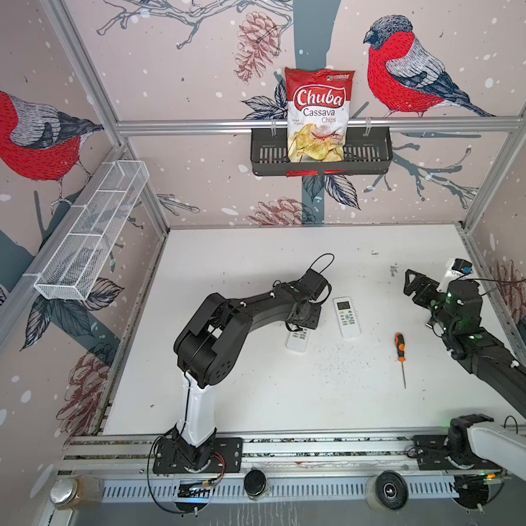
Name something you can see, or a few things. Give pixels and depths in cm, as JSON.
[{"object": "orange black screwdriver", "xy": [399, 340], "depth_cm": 91.3}, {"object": "white remote control", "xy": [349, 326], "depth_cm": 94.9}, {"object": "Chuba cassava chips bag", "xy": [317, 100], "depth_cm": 84.1}, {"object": "white wire mesh shelf", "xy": [71, 273], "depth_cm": 70.7}, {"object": "glass jar with lid", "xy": [66, 492], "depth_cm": 61.4}, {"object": "black round knob", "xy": [255, 483], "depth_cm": 62.5}]
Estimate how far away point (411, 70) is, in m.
0.868
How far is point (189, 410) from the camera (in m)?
0.585
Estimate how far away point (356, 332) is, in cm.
94.2
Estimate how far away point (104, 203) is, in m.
0.869
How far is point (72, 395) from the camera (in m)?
0.782
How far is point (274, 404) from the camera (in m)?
0.834
